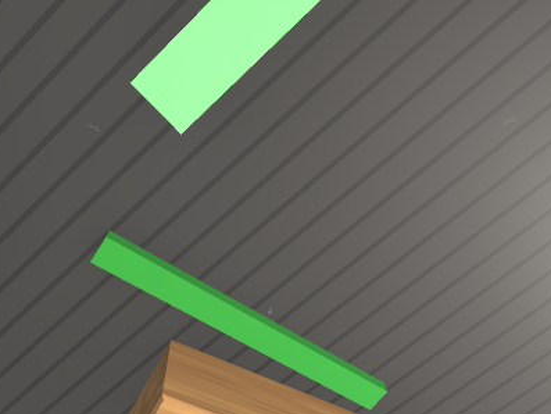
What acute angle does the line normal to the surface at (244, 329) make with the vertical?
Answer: 0°
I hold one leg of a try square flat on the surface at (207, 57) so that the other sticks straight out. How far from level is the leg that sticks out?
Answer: 90°
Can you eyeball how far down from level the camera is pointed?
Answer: 69°
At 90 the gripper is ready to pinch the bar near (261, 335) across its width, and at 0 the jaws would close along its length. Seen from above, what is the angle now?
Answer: 33°
